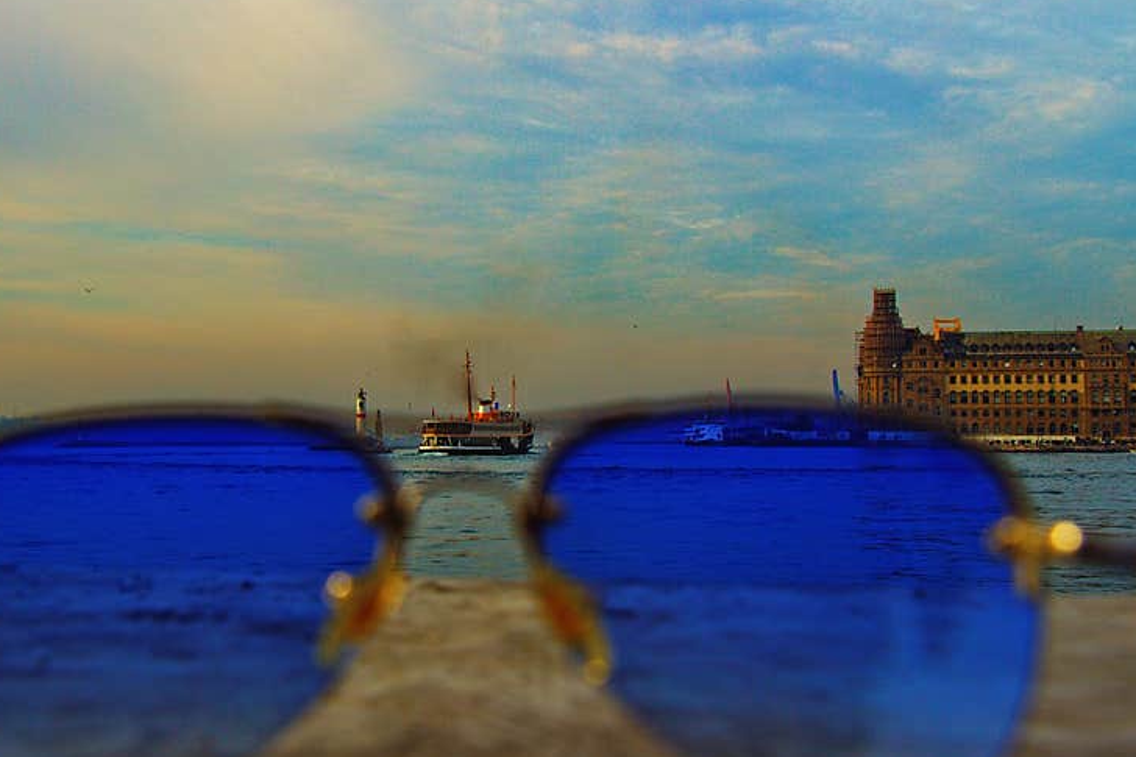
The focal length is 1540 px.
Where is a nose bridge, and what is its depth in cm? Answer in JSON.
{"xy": [461, 487], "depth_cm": 19.4}
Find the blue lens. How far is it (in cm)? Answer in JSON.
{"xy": [804, 601], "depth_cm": 17.6}
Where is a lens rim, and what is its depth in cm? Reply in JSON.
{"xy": [766, 403], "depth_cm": 17.7}
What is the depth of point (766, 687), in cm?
16.0
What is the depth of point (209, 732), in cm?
15.2
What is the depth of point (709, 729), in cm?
15.3
